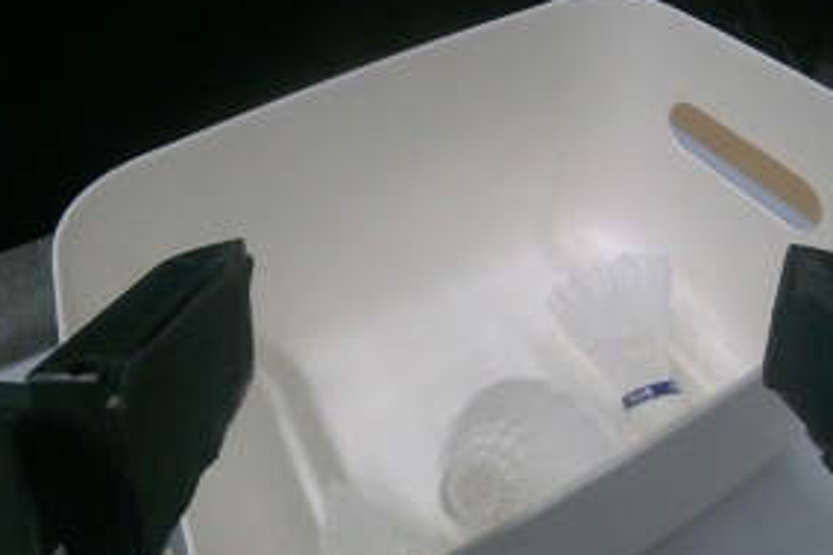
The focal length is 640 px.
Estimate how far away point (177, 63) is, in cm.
106.1
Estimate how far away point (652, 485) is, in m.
0.176
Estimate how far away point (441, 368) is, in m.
0.331
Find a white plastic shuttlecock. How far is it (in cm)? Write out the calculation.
Pixel: (529, 441)
Opposite edges: (443, 485), (580, 405)
Span in pixels = √((580 − 443)² + (485 − 405)²) = 159 px
Physical span ≈ 7.5 cm
Distance = focal length × physical span / span in pixels = 640 × 7.5 / 159 = 30.2 cm
